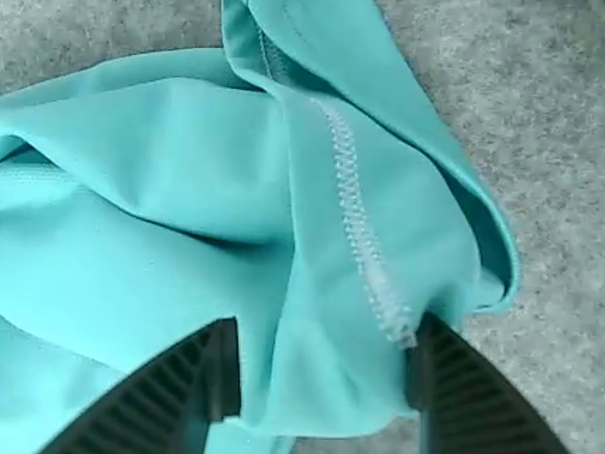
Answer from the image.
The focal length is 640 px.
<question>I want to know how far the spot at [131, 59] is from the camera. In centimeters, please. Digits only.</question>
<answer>22.1</answer>
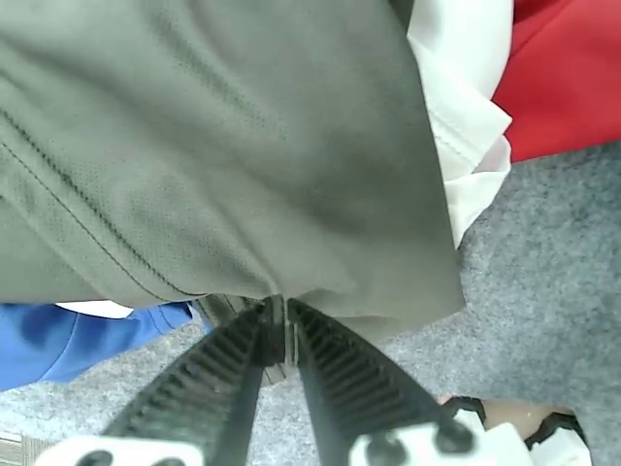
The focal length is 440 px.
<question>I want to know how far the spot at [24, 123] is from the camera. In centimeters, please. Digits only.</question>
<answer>14.0</answer>
